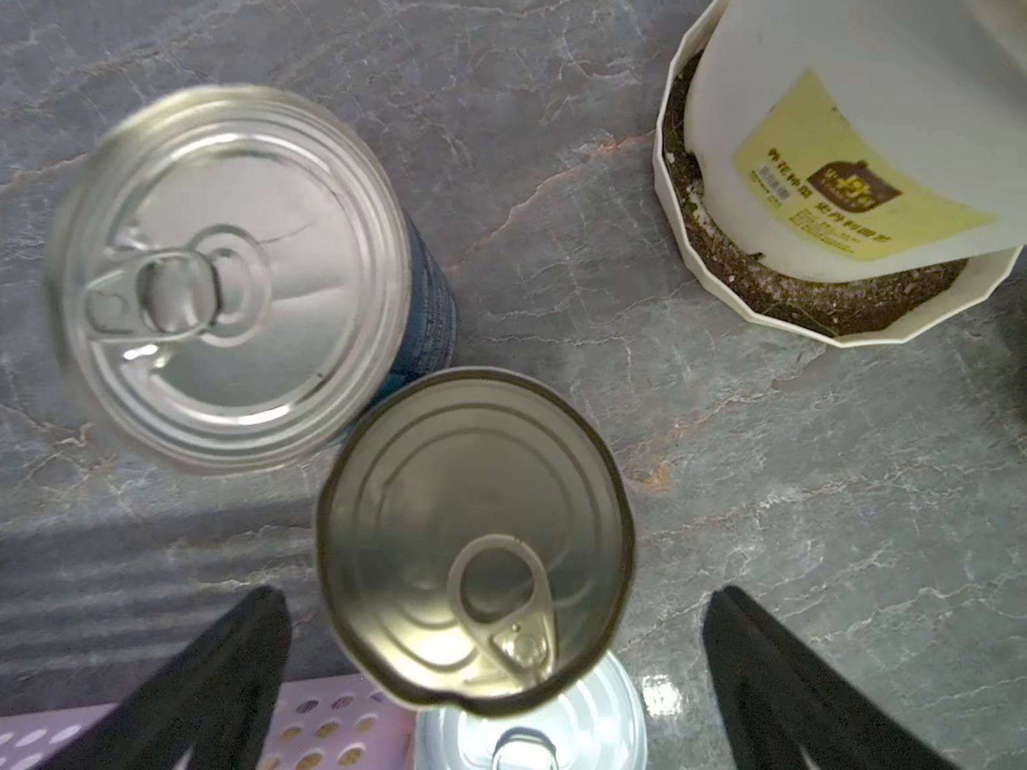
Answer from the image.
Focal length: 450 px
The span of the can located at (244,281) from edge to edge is 86 mm.
